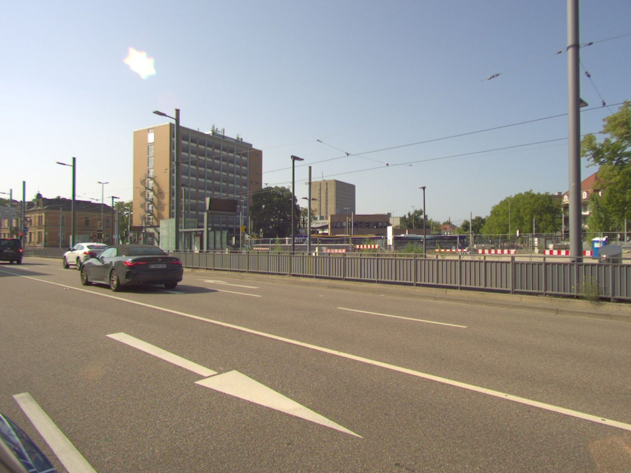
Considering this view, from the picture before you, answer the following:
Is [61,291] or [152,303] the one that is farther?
[61,291]

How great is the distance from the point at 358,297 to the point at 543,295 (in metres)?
4.71

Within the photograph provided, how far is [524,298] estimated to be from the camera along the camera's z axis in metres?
9.57

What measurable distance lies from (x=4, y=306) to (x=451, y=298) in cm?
1093

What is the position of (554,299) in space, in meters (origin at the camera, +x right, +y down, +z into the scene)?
(5.51, 1.40, 9.11)

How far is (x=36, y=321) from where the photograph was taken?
795 cm

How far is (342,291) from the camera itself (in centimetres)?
1316

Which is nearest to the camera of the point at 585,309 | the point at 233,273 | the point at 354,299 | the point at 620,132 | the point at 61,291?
the point at 585,309

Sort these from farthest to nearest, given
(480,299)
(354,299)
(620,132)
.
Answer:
(620,132), (354,299), (480,299)

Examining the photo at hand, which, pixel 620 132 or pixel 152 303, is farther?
pixel 620 132

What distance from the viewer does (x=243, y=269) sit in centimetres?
1823

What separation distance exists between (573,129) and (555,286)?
353 centimetres

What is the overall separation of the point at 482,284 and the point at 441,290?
3.88ft

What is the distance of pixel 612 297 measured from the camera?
838 cm

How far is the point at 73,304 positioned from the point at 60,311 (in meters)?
0.93

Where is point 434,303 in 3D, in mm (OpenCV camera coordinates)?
(3088, 1691, 10384)

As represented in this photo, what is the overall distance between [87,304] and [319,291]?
260 inches

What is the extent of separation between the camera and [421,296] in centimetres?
1104

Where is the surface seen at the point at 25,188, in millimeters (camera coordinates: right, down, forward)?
(-35620, -5814, 52217)

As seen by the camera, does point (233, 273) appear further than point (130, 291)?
Yes

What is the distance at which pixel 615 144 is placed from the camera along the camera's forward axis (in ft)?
180

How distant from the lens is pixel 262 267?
56.5 ft

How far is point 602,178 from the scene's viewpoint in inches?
1916
